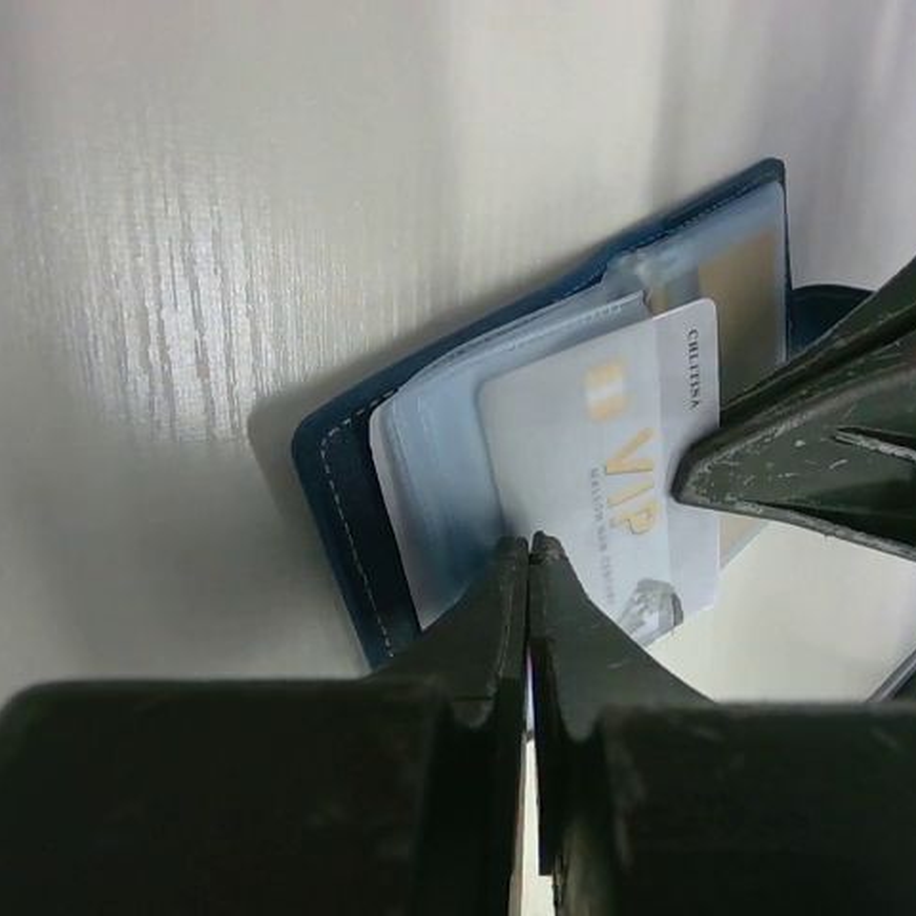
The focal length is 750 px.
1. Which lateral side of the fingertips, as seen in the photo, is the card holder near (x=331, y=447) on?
Left
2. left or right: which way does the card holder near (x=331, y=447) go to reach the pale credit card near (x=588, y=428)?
Right
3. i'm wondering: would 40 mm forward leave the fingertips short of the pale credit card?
No
